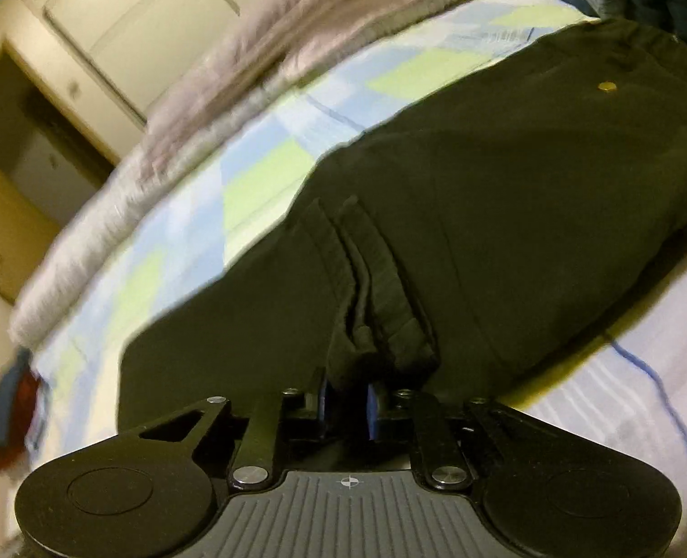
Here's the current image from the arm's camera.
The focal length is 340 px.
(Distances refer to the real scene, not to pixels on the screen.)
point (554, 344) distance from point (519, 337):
21 mm.
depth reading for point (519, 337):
118 mm.
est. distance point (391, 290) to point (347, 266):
36 mm.
